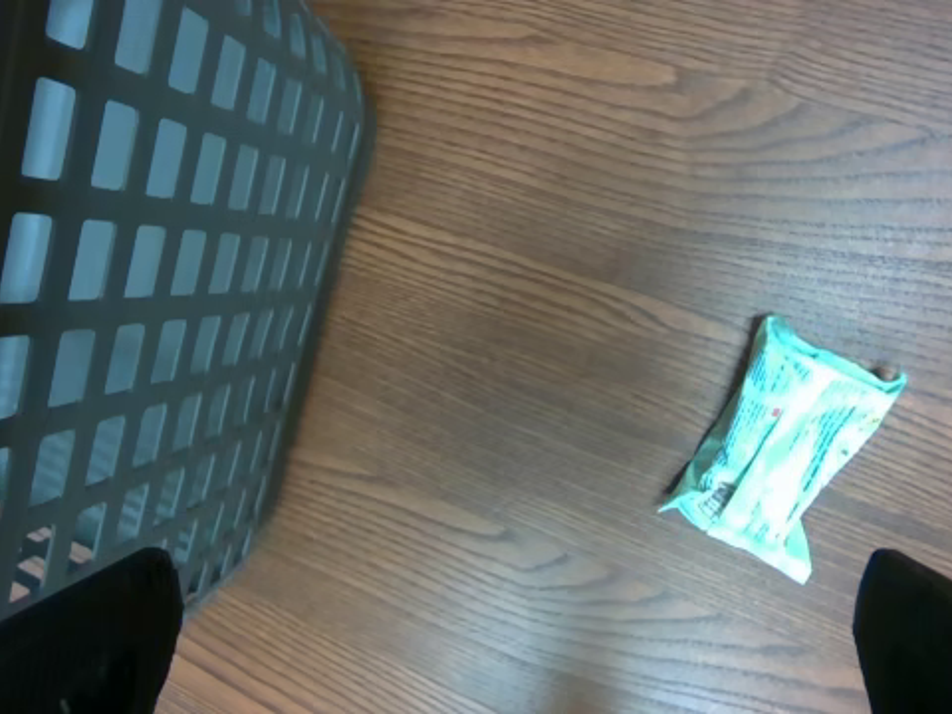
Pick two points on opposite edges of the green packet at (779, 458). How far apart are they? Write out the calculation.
True span ≈ 11.7 cm
Edge pixels: (734, 545), (834, 356)
Span in pixels = √((834 − 734)² + (545 − 356)²) = 214 px
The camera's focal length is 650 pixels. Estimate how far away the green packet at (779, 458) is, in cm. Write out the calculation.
Distance from the camera = focal length × true span ÷ span in pixels = 650 × 11.7 ÷ 214 = 35.5 cm
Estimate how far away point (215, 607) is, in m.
0.465
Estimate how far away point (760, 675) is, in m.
0.374
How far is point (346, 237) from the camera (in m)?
0.410
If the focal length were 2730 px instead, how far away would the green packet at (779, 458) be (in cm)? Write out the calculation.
Distance from the camera = focal length × true span ÷ span in pixels = 2730 × 11.7 ÷ 214 = 149.3 cm
